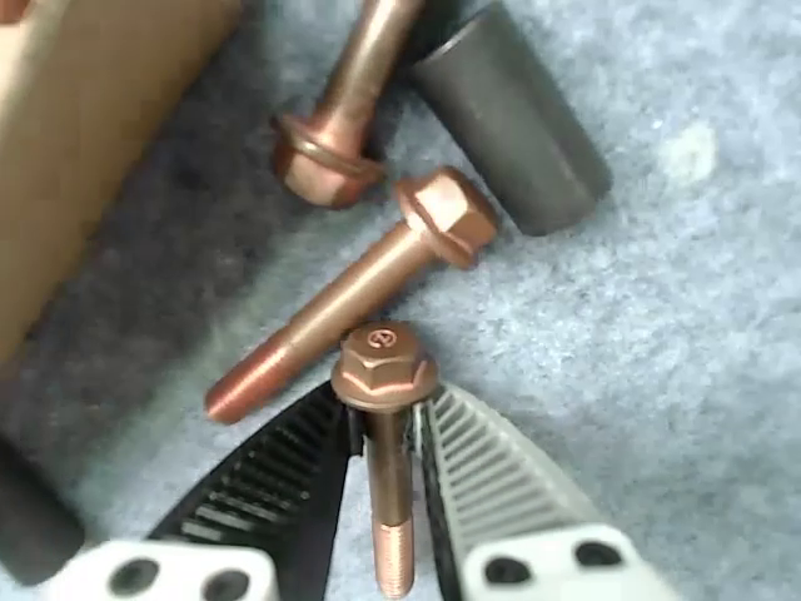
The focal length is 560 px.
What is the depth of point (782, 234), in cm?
10.8
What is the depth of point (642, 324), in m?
0.119
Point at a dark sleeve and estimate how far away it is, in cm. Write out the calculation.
Location: (507, 119)
Opposite edges: (452, 37), (585, 217)
Apparent size = √((585 − 452)² + (217 − 37)²) = 224 px
True size ≈ 3.9 cm
Distance = focal length × true size / apparent size = 560 × 3.9 / 224 = 9.8 cm
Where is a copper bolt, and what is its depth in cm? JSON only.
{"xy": [386, 377], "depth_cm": 10.8}
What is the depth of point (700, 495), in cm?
13.8
